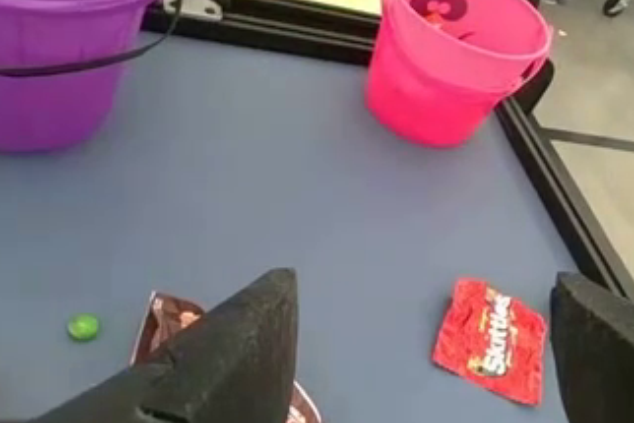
Prompt: Toward which side of the image, left or right, must the red candy wrapper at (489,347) move to be horizontally centred? Return JSON.
Response: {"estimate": "left"}

Prompt: Is a finger opening of 0.04 m too small for the red candy wrapper? Return JSON.
Response: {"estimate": true}

